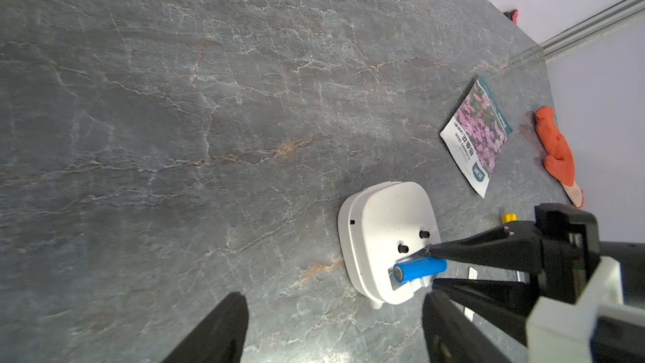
Prompt: Is the gripper pointing at the blue battery tightly enough, meaning within 40 mm?
1) No
2) Yes
Response: 1

Prompt: Please report the left/right offset of the seed packet from the gripper.
1) left 212 mm
2) right 212 mm
Response: 2

